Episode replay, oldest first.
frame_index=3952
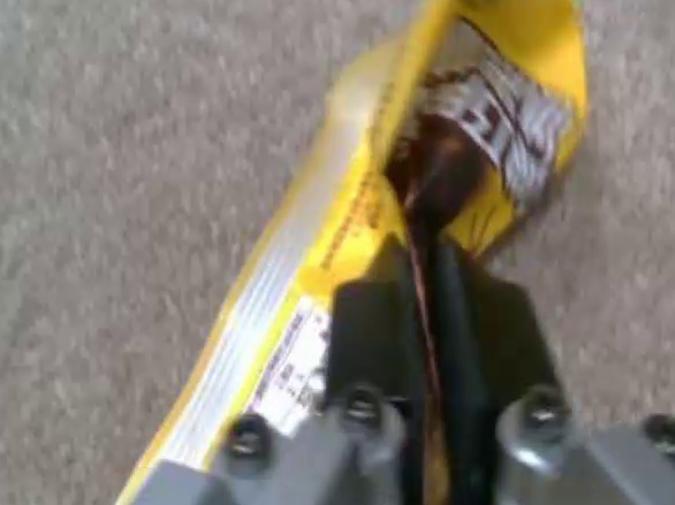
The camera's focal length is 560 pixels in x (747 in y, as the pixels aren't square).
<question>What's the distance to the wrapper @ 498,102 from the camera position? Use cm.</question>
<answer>12.9</answer>
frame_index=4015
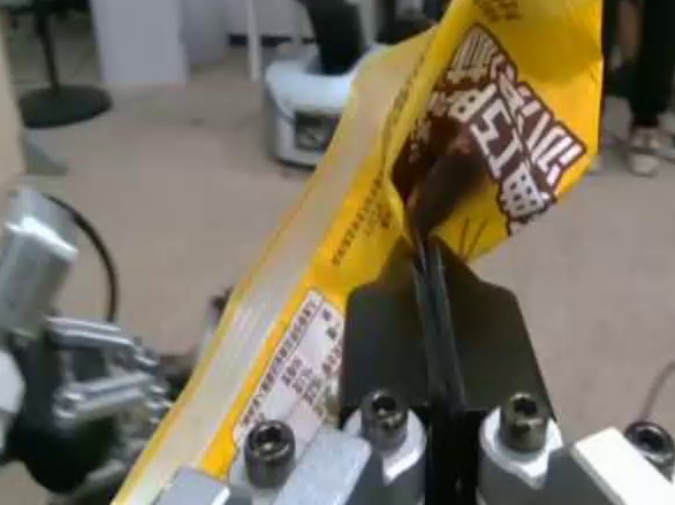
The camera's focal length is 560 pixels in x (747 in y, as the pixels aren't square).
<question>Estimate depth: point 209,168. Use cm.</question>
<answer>179.0</answer>
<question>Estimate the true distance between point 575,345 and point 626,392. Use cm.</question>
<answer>12.9</answer>
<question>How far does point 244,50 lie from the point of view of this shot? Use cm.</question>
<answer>289.5</answer>
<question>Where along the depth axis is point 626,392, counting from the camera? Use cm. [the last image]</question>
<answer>98.7</answer>
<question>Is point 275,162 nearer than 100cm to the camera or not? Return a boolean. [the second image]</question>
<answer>False</answer>
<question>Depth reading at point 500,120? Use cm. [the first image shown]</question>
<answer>12.8</answer>
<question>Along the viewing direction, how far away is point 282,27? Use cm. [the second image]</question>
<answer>281.4</answer>
